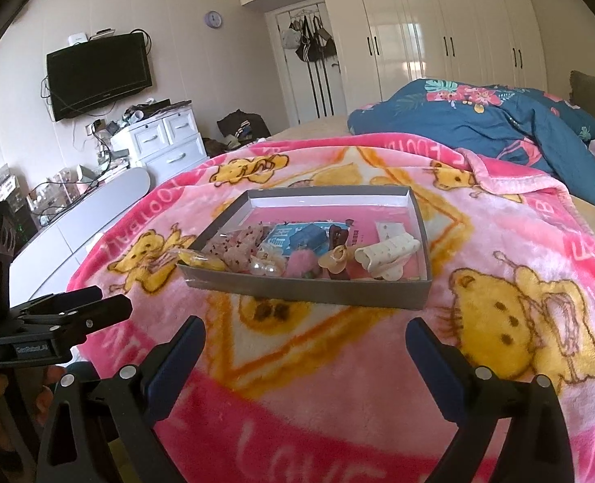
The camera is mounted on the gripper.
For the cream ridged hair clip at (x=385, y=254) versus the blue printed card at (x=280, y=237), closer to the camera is the cream ridged hair clip.
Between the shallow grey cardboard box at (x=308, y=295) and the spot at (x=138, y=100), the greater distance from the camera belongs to the spot at (x=138, y=100).
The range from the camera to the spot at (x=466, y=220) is 32 centimeters.
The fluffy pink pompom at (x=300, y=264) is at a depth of 28 centimeters.
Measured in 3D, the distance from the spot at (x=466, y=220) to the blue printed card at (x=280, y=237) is 30 centimeters.
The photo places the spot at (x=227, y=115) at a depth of 218 centimeters.
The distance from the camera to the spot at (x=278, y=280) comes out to 25 centimeters.
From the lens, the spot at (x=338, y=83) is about 281 centimeters away.
